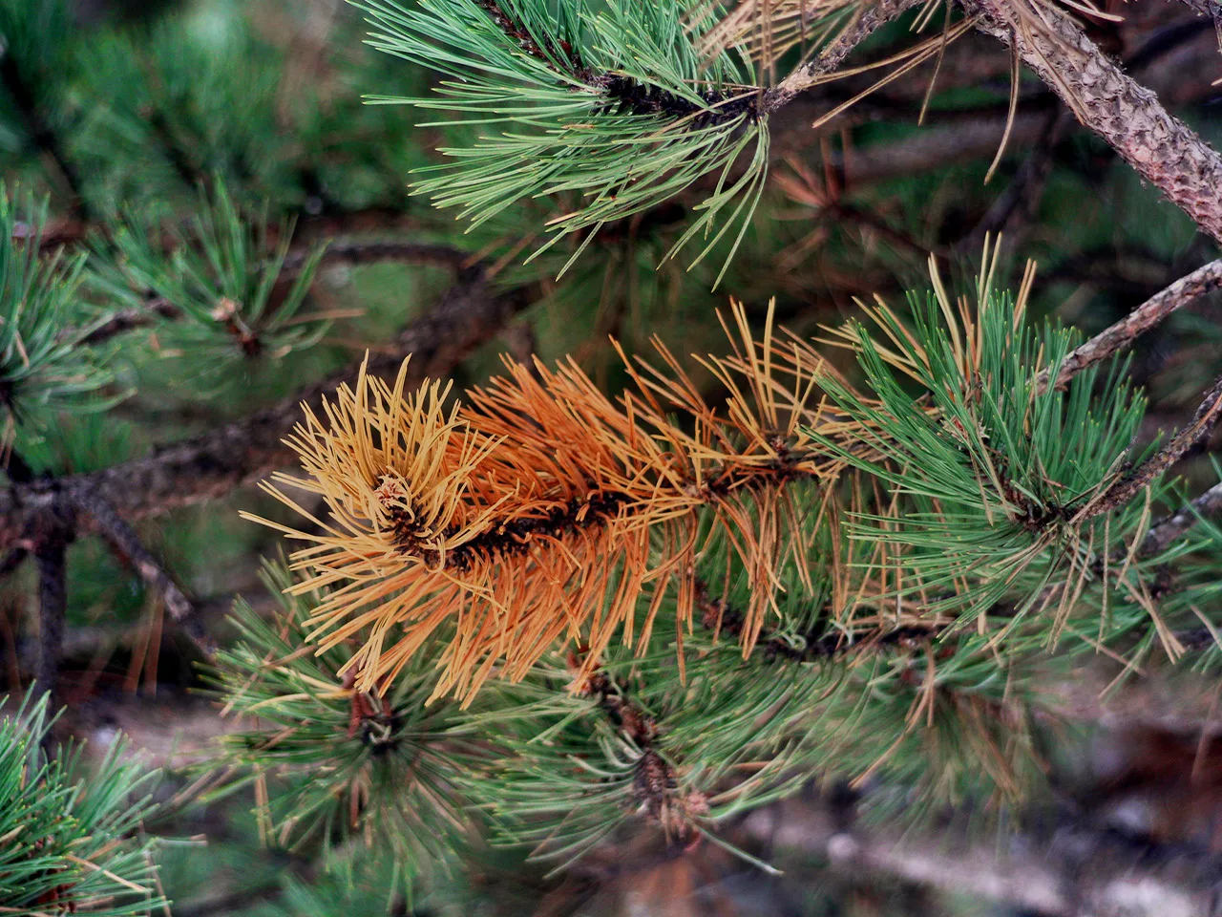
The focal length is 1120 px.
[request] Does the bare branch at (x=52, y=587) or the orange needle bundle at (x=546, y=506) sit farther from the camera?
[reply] The bare branch.
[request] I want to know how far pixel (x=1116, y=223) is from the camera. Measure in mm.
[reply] About 722 millimeters.
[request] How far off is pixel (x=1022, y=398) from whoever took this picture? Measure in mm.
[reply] About 380 millimeters.
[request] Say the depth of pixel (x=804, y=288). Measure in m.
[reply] About 0.718 meters.
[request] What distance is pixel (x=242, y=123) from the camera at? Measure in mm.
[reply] About 664 millimeters.
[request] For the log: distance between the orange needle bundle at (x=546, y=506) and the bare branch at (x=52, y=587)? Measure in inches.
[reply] About 11.4 inches.
